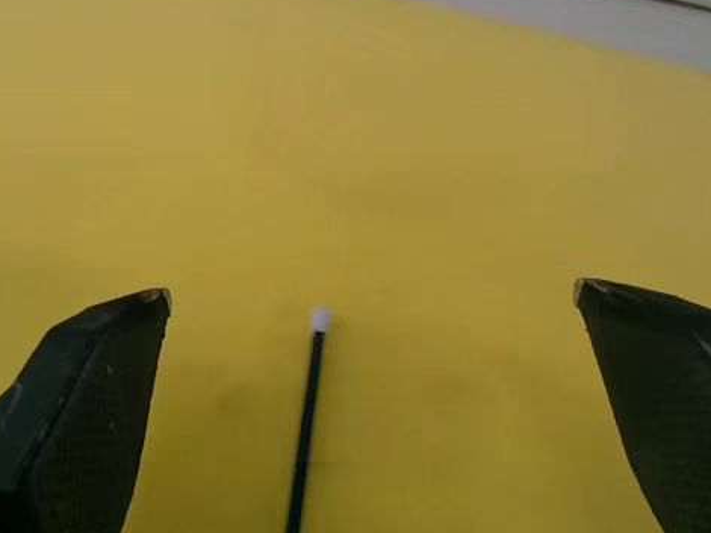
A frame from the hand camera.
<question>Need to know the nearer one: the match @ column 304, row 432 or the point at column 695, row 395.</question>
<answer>the point at column 695, row 395</answer>
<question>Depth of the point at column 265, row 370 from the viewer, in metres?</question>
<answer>0.135 m</answer>
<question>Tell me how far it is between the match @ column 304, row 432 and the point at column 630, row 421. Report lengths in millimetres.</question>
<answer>64 mm</answer>
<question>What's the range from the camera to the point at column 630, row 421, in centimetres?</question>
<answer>9.1 cm</answer>
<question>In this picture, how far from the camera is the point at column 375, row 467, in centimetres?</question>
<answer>12.4 cm</answer>
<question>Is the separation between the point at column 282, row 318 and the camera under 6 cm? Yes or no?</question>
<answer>no</answer>
